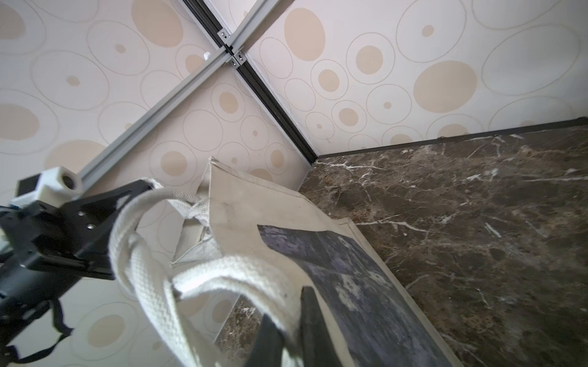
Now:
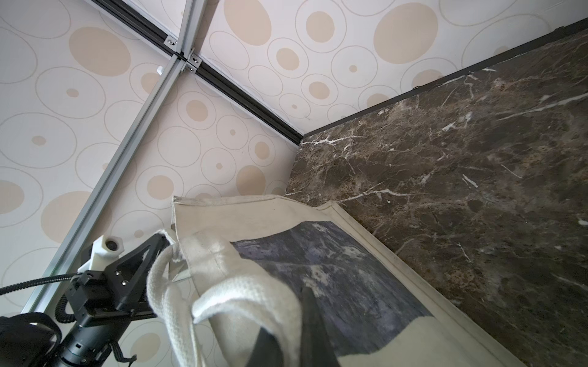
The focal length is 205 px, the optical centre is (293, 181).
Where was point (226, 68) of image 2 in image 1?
[266, 73]
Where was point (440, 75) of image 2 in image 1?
[466, 132]
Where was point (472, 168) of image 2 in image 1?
[496, 219]
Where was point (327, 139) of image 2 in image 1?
[345, 164]
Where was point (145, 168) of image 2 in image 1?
[165, 140]
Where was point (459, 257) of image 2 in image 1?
[477, 301]
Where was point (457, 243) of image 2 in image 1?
[476, 287]
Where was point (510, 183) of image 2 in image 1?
[535, 240]
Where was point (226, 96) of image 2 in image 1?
[258, 98]
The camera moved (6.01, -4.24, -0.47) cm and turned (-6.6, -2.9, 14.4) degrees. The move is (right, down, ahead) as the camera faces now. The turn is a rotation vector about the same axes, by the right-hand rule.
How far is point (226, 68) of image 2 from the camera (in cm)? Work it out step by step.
Same point in image 1: (266, 73)
Lens distortion: small, but non-square pixels can throw off triangulation
Depth ≈ 58.8 cm
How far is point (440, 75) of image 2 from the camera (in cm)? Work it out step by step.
Same point in image 1: (466, 132)
Lens distortion: small, but non-square pixels can throw off triangulation
Depth ≈ 41.5 cm
